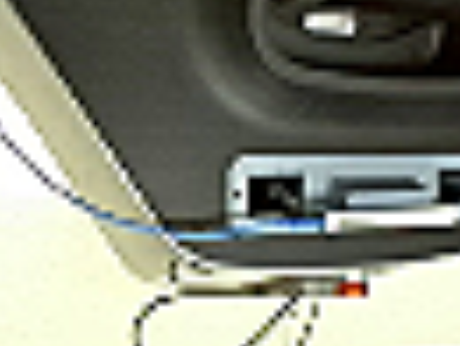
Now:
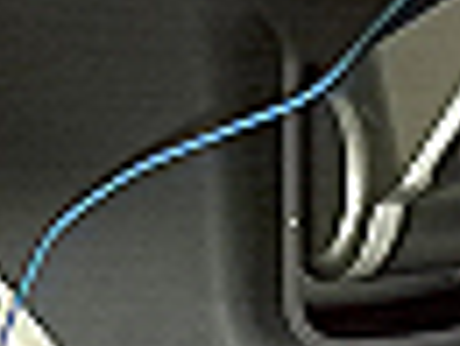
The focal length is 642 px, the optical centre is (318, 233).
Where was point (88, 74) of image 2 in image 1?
out of view
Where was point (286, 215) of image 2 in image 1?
out of view
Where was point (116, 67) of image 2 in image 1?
out of view
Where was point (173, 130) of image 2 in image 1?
out of view
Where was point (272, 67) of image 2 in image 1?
out of view
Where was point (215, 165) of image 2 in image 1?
out of view
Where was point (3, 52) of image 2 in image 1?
out of view
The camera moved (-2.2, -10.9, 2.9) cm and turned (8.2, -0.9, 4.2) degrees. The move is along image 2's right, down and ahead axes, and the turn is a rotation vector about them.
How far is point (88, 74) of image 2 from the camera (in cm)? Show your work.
In image 1: out of view, so can't triangulate
Depth by eye ≈ 34.2 cm
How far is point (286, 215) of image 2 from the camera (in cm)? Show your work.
In image 1: out of view, so can't triangulate
Depth by eye ≈ 35.0 cm
